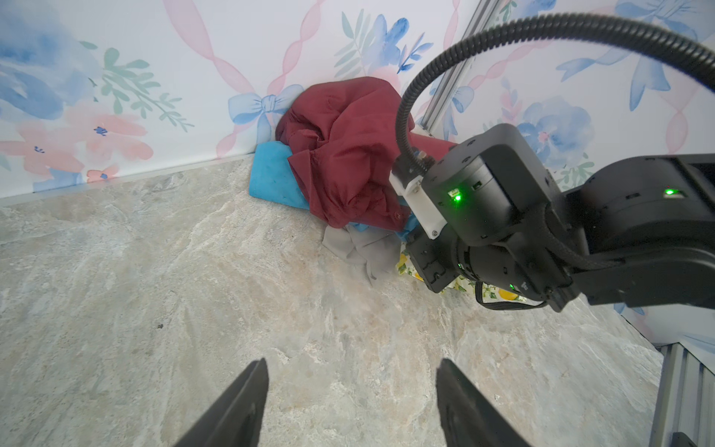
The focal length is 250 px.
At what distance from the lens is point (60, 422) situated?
0.724 ft

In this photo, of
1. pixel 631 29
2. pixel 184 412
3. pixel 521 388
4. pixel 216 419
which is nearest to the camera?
pixel 216 419

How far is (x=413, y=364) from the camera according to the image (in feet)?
1.101

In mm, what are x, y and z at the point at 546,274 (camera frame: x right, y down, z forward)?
(144, 31, 184)

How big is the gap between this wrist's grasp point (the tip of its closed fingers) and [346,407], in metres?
0.238

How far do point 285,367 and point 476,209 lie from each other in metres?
0.261

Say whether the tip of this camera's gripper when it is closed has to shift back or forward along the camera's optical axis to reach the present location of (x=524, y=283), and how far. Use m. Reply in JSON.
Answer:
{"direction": "forward", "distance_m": 0.094}

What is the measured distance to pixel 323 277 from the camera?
0.371m

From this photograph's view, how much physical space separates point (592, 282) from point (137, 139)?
1.783 feet

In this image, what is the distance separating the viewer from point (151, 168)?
0.411 metres

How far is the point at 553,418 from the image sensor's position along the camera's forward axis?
0.346m

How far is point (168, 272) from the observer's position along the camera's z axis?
31.7 cm

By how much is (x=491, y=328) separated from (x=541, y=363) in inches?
3.40

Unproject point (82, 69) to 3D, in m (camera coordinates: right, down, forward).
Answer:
(-0.314, -0.175, 0.292)

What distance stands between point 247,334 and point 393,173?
249 mm

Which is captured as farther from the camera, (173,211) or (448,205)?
(173,211)

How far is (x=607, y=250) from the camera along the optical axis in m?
0.159

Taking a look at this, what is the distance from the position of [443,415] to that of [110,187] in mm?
479

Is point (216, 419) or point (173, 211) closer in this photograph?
point (216, 419)

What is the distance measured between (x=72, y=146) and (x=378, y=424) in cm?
51.2

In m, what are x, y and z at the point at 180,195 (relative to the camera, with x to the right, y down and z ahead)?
(-0.263, -0.049, 0.383)

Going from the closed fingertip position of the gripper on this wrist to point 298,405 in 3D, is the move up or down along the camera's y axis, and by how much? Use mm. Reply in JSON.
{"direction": "down", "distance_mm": 131}

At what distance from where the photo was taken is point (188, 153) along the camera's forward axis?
431 mm

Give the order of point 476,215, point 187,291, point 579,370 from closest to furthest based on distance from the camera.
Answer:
1. point 476,215
2. point 187,291
3. point 579,370

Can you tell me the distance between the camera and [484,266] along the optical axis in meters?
0.211

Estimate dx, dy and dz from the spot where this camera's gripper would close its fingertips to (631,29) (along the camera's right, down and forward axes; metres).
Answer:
(0.108, -0.123, 0.002)

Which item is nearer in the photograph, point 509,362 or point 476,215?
point 476,215
